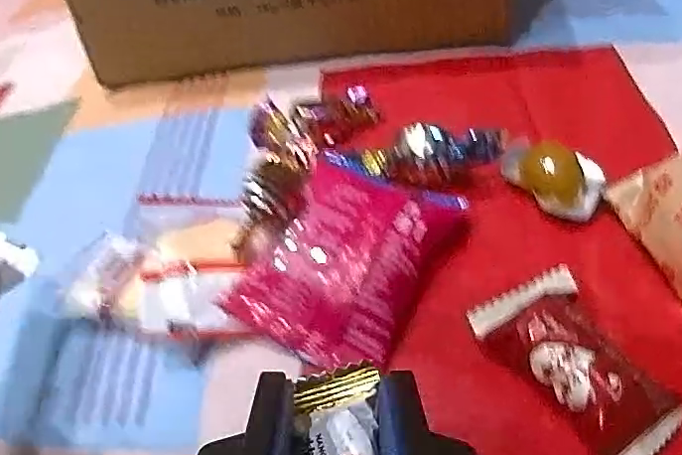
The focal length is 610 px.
> How wide is the pink packet @ (334, 291) where the fingers would close on it?
a) 0.023 m b) 0.046 m
b)
> Of the red packet @ (537, 327) and the yellow candy, which sits deeper in the scene?
a) the red packet b) the yellow candy
b)
> Please determine how far apart the pink packet @ (334, 291) and the yellow candy @ (549, 170) are.
a) 0.417 m b) 0.198 m c) 0.094 m
c)
